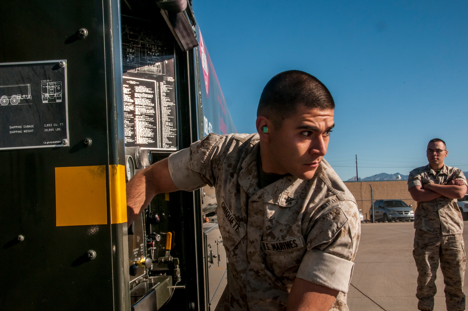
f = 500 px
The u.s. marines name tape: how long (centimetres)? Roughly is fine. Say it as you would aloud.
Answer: Twelve centimetres.
